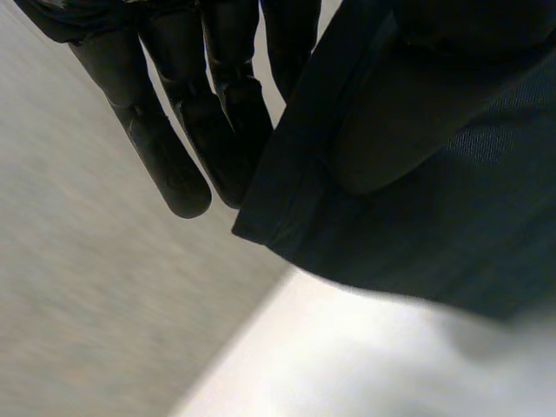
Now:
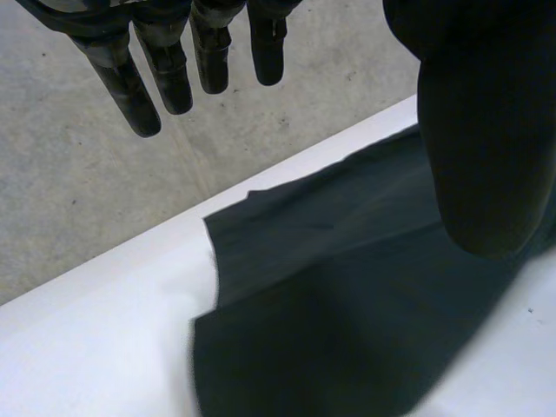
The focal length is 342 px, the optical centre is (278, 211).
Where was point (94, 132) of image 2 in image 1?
[139, 252]
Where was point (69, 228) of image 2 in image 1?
[145, 360]
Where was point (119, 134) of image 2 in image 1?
[163, 244]
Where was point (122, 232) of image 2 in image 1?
[200, 343]
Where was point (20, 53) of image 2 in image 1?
[47, 204]
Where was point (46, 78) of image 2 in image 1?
[78, 218]
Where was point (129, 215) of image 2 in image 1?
[201, 322]
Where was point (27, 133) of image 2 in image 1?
[76, 279]
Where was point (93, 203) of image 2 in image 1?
[161, 325]
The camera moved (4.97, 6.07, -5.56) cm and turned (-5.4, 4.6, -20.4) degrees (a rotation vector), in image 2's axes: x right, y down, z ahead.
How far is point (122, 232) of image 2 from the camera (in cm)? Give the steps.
In image 1: (200, 343)
Lens distortion: small
With the camera's turn undone = (200, 343) rotated by (5.4, -4.6, 20.4) degrees = (138, 271)
Disparity in y = 271 - 232 = 39 px
Pixels from centre = 271 - 211 = 60 px
Depth = (focal length * move down - pixels from centre * move ahead) / disparity = (342 * 6.07 - 60 * (-5.56)) / 39 = (2075.94 - (-333.6)) / 39 = 2409.54 / 39 = 61.8 cm
